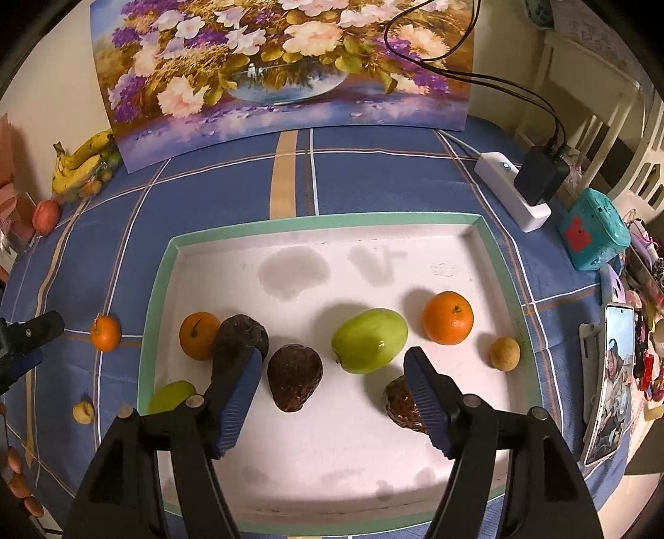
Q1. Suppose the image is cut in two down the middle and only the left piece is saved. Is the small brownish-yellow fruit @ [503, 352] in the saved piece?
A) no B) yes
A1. A)

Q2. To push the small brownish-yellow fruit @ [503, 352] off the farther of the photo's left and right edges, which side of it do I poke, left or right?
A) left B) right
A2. B)

